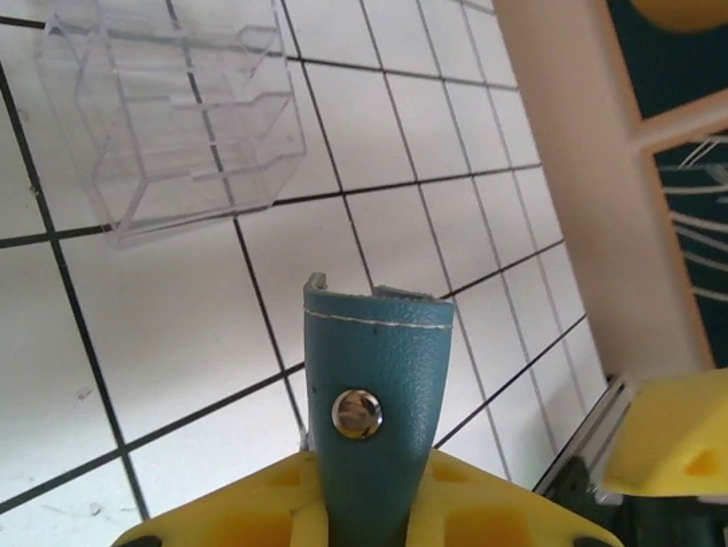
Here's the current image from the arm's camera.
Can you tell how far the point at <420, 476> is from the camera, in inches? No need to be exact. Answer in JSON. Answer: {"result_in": 3}
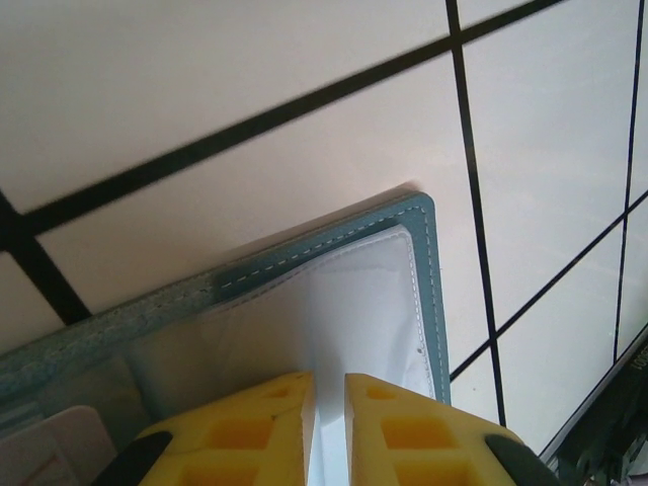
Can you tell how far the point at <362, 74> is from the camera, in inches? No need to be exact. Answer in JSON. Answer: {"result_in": 3}
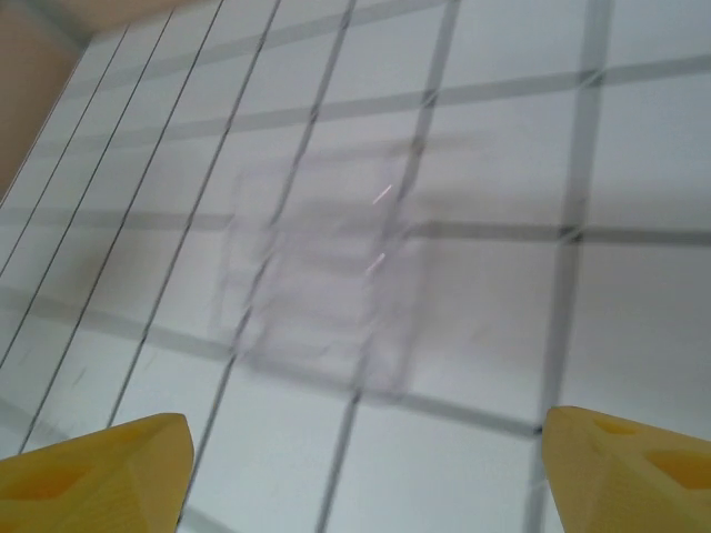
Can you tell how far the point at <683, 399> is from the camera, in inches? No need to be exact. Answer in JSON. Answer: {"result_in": 7}
